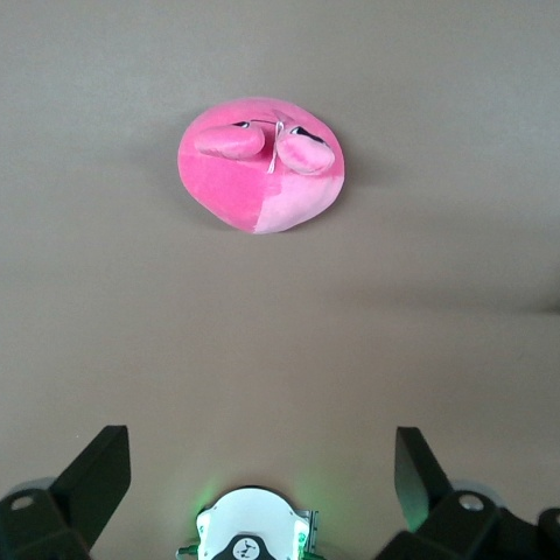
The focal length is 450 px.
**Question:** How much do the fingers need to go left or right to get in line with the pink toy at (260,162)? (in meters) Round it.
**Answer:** Left 0.02 m

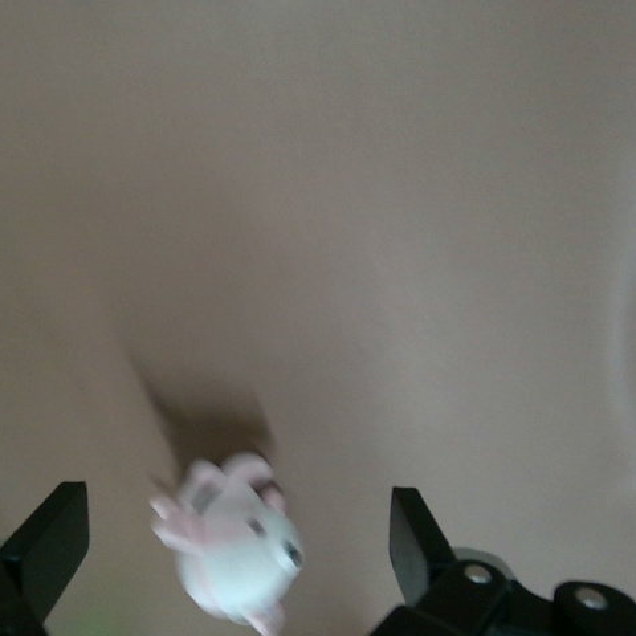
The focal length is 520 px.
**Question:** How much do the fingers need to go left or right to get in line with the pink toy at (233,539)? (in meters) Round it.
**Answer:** Left 0.03 m

